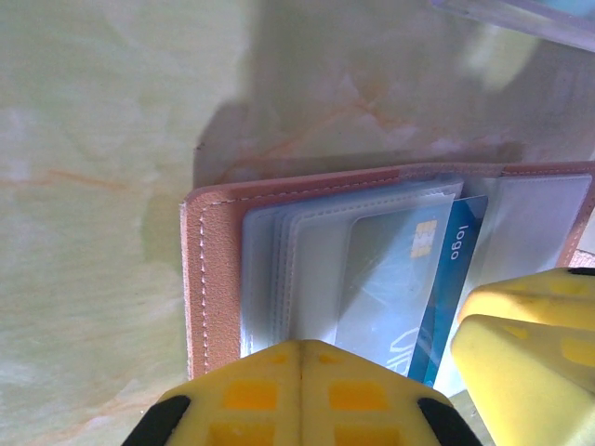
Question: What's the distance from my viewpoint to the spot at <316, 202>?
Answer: 3.3 in.

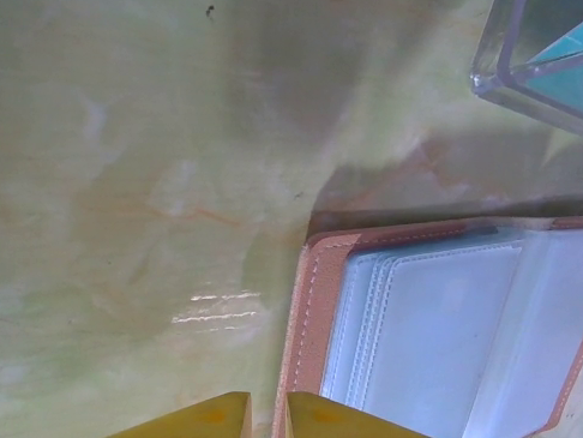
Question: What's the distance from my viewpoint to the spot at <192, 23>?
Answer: 3.3 in.

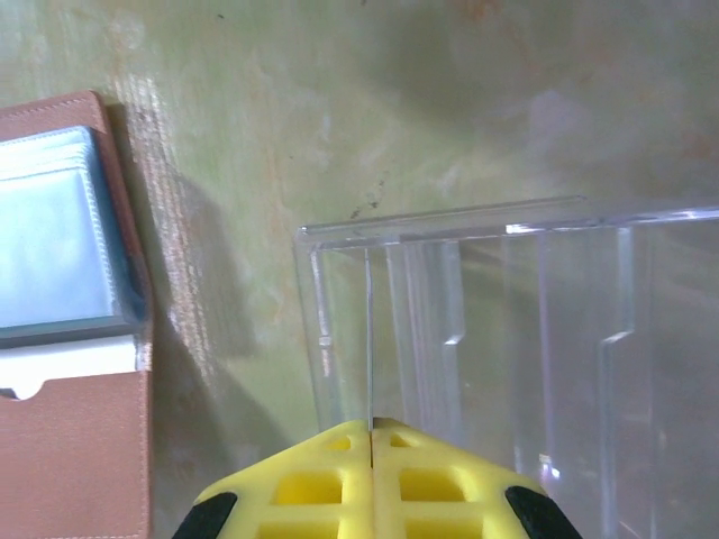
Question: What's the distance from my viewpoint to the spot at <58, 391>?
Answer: 6.3 in.

